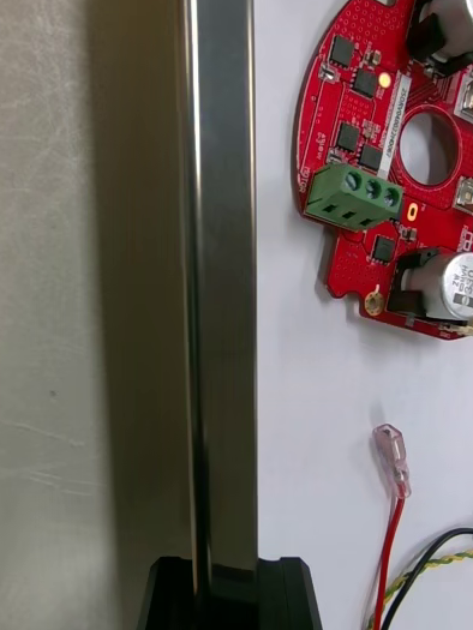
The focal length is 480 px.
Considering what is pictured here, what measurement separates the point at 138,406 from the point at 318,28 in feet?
0.318

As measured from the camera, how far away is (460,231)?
130 millimetres

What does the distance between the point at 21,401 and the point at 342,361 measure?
8.0 centimetres

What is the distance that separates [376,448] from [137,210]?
0.309 ft

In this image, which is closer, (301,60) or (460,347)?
(301,60)

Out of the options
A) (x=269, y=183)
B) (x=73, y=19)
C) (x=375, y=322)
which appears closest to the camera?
(x=73, y=19)

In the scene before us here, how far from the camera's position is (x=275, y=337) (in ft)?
0.382

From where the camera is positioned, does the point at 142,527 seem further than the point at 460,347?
No

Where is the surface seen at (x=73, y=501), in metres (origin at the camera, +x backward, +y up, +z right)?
(-0.097, -0.039, -0.034)

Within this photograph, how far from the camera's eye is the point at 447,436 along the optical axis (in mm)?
151

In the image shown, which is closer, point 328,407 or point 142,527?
point 142,527

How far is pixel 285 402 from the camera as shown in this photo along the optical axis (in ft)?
0.391

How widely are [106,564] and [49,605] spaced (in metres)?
0.014

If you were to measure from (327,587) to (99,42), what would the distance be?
0.482ft

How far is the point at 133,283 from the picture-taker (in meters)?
0.099

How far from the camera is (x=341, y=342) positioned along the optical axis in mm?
127

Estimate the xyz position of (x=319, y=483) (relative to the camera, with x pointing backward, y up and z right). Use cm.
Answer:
(-12.7, -4.6, 2.3)

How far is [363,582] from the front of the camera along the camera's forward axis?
140mm

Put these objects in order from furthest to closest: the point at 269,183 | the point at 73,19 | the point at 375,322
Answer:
1. the point at 375,322
2. the point at 269,183
3. the point at 73,19

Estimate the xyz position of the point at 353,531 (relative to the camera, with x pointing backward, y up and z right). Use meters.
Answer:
(-0.135, -0.063, 0.034)

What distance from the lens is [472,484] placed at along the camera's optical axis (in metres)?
0.160

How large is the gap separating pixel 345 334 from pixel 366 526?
0.195 ft

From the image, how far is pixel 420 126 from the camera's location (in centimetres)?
13.0
